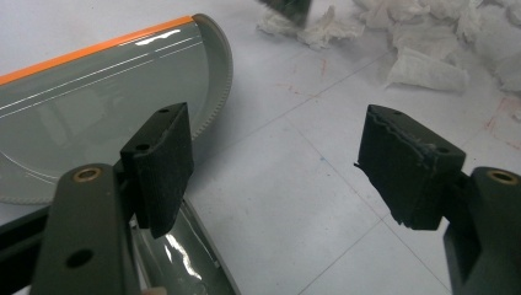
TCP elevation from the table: 63 mm
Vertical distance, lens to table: 154 mm
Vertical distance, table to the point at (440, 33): 0 mm
